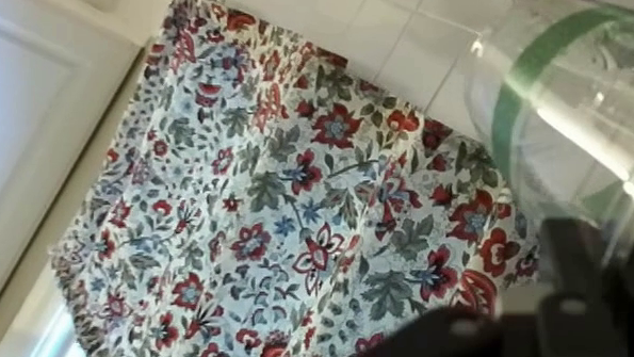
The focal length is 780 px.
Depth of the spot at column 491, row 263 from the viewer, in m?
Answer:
~0.469 meters
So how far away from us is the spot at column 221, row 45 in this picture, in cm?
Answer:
~109.0 centimeters
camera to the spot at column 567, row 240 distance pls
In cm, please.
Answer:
~14.6 centimeters
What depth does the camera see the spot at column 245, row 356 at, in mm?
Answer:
~733 millimeters
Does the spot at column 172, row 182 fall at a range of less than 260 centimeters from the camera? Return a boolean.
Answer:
true
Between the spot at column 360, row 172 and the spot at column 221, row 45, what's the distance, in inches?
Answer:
~16.9 inches
